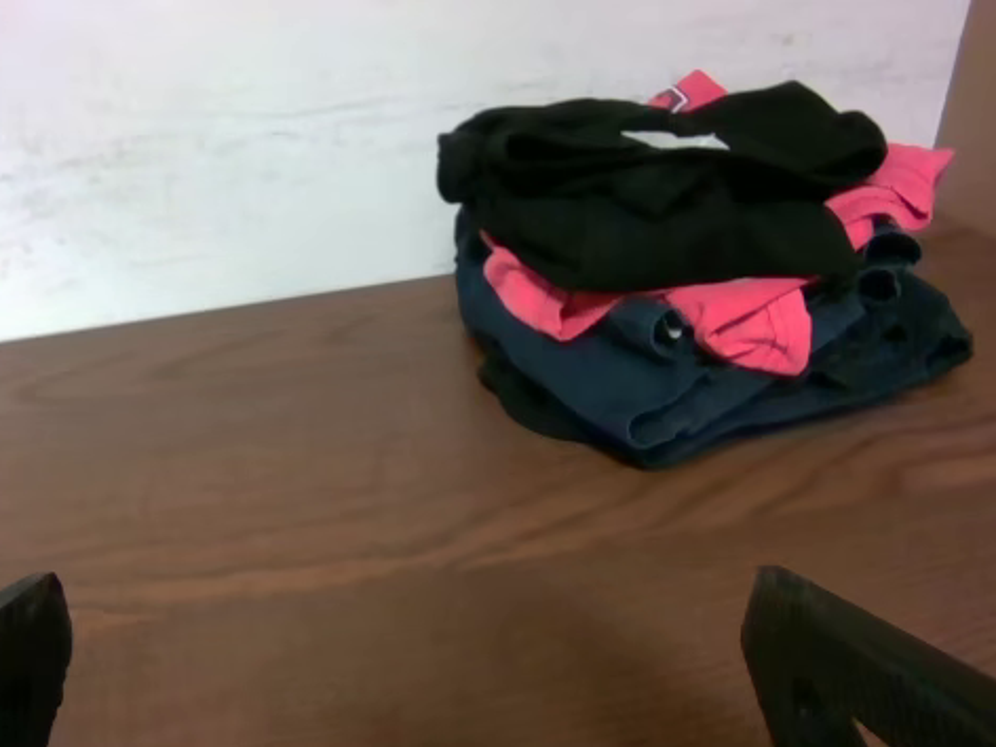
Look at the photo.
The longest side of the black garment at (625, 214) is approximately 21.5 cm.
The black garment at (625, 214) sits 34.0 cm from the camera.
